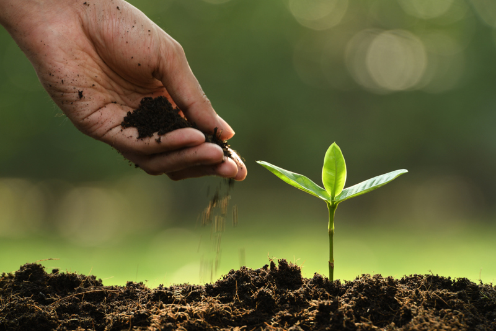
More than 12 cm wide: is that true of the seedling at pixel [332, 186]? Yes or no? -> No
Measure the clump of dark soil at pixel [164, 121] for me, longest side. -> 7.0 cm
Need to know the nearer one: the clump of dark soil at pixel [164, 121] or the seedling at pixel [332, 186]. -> The seedling
